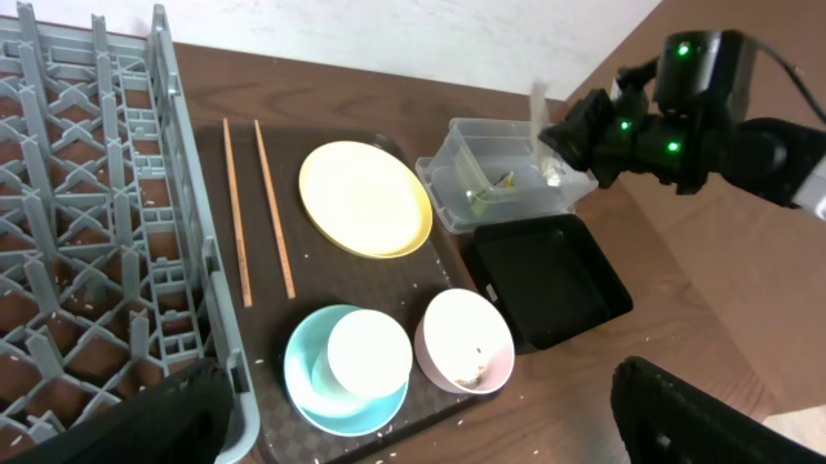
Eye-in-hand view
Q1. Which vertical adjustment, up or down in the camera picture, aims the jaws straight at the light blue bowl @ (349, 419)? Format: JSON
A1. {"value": "down"}

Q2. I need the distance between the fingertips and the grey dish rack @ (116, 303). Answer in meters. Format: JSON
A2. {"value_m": 0.363}

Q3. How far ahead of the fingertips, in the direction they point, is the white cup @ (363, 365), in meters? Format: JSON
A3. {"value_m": 0.192}

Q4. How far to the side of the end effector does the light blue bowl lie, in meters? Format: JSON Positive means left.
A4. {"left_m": 0.062}

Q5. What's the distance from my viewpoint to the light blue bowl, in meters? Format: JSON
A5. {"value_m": 0.391}

